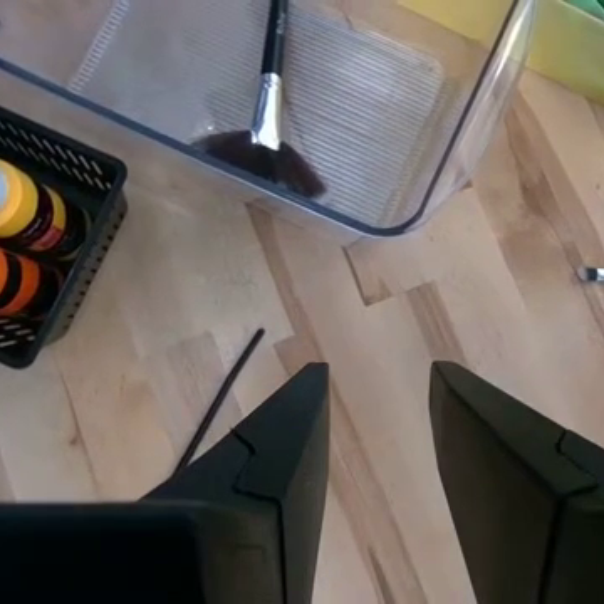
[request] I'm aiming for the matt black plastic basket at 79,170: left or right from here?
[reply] left
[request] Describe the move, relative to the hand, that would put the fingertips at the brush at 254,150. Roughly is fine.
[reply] 63 mm left / 25 mm up / 242 mm forward
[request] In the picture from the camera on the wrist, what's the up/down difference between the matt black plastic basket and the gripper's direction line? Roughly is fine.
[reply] 18 mm up
